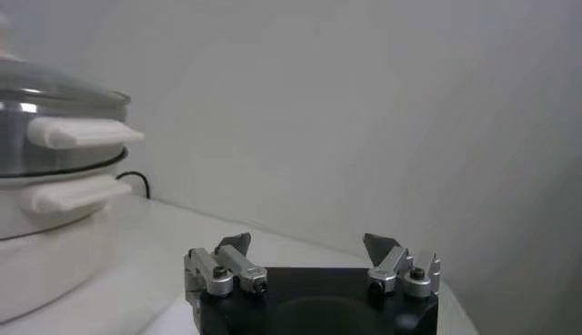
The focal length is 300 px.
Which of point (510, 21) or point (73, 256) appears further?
point (510, 21)

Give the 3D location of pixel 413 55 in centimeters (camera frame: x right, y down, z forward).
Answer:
(20.2, -19.2, 50.4)

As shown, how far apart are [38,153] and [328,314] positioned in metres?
0.277

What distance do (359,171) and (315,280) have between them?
0.415 metres

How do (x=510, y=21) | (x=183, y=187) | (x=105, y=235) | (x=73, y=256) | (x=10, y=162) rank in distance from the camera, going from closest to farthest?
(x=10, y=162), (x=73, y=256), (x=105, y=235), (x=510, y=21), (x=183, y=187)

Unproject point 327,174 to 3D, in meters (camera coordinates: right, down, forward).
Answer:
(0.063, 0.010, 0.566)

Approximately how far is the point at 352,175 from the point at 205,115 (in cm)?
31.4

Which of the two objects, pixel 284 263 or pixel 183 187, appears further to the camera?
pixel 183 187

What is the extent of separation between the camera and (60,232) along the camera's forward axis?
29.2cm

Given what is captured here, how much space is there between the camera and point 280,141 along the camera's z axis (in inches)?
22.58

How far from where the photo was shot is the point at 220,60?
22.59 inches

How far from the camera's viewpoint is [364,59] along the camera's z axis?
52.1cm

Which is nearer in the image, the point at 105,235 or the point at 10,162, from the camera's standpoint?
the point at 10,162

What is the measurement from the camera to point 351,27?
1.695ft

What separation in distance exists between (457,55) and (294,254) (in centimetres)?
43.7

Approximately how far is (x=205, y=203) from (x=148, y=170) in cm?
14.5

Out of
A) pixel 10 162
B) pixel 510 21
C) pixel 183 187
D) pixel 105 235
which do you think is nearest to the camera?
pixel 10 162

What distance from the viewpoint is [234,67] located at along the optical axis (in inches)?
22.47

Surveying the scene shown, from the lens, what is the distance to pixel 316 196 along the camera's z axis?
1.891 feet

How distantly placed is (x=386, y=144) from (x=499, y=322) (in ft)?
1.295

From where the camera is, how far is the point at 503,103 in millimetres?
489

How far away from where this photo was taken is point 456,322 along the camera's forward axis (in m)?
0.418

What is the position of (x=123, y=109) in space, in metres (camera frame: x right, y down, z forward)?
(-0.202, -0.070, 0.350)
